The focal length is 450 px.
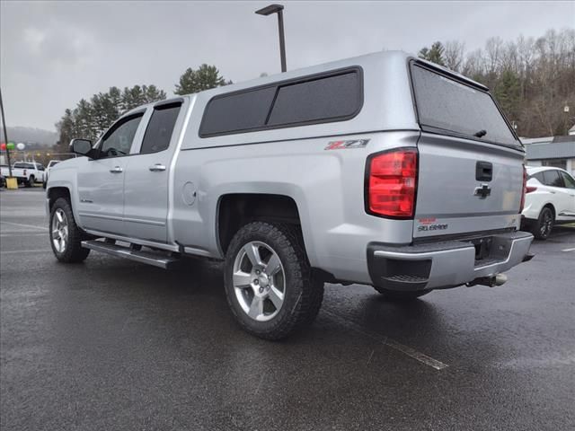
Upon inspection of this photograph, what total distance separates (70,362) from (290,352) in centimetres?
150

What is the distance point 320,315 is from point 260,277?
2.99 ft

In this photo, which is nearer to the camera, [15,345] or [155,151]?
[15,345]

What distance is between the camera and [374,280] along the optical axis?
2816 mm

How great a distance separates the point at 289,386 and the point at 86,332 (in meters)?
1.86

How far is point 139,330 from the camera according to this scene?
368 centimetres

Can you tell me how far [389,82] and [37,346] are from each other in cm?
315

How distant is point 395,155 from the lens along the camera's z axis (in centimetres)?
271

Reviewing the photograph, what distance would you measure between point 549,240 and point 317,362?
806cm

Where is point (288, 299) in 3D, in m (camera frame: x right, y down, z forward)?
(0.01, 0.59, 3.21)

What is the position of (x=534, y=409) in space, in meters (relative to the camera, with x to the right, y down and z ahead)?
(1.34, 1.05, 2.47)

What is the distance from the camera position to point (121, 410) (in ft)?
8.07

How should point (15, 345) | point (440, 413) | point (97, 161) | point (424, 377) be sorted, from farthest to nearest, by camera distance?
point (97, 161) → point (15, 345) → point (424, 377) → point (440, 413)

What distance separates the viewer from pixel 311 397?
2594mm

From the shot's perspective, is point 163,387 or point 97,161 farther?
point 97,161

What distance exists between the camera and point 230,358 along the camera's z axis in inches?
123

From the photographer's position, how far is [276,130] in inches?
134

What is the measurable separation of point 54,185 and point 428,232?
5.47m

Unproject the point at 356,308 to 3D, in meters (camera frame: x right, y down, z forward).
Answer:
(0.65, 0.88, 4.32)

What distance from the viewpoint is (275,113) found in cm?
351

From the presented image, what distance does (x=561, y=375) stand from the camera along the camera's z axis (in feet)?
9.43

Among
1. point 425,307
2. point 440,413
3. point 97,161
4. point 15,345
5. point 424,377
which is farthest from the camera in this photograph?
point 97,161

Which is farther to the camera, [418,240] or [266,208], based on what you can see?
[266,208]
